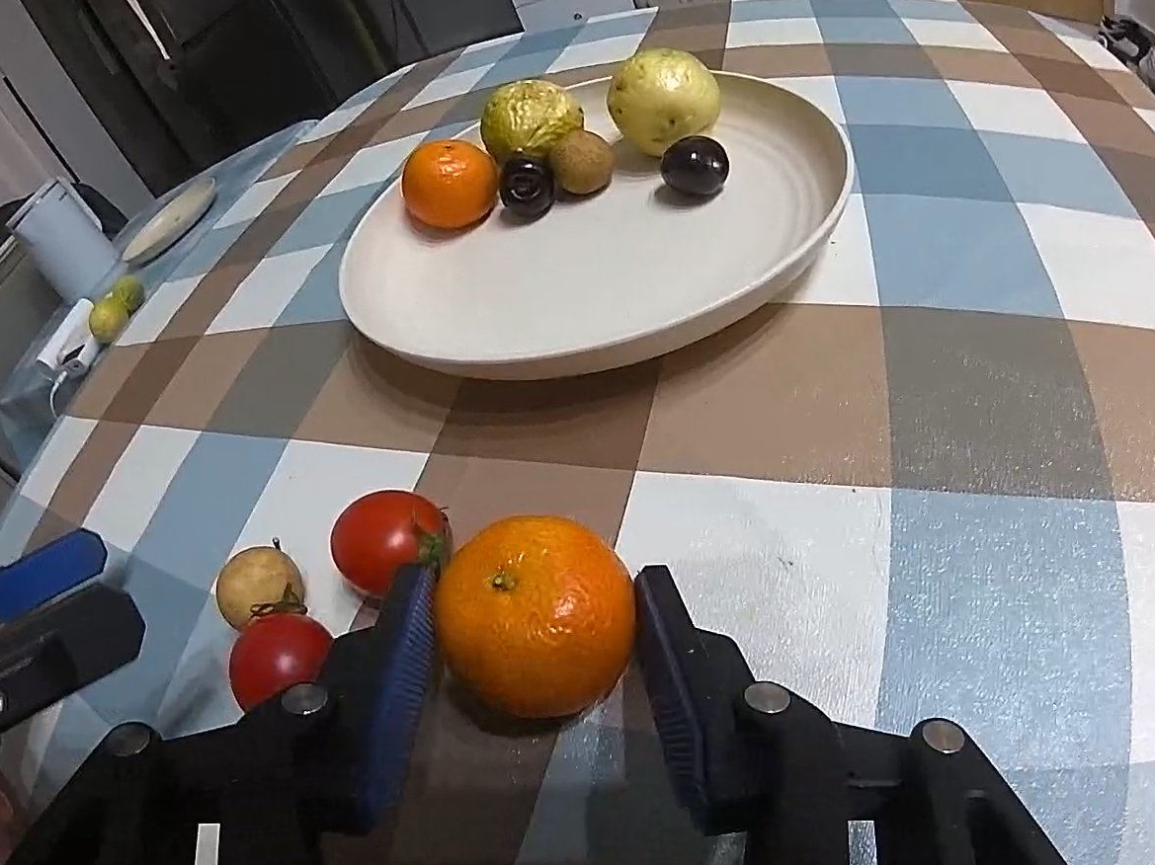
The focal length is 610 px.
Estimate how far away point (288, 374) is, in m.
0.245
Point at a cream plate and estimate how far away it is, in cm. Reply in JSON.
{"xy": [183, 209], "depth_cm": 81.0}
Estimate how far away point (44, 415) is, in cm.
75.6
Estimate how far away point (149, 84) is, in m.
1.991
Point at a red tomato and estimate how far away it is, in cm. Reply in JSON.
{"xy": [385, 530], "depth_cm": 14.2}
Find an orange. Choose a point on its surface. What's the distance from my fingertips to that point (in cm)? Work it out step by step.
Where the fingertips would meet: at (537, 602), depth ≈ 12.9 cm
Orange: at (534, 606), depth ≈ 10.5 cm
Forward = object depth − fingertip depth = 10.5 − 12.9 = -2.4 cm
Right of the fingertips ≈ -0.1 cm
Down from the fingertips ≈ -0.6 cm
Distance = √(forward² + right² + down²) = √((-2.4)² + (-0.1)² + (-0.6)²) = 2.5 cm
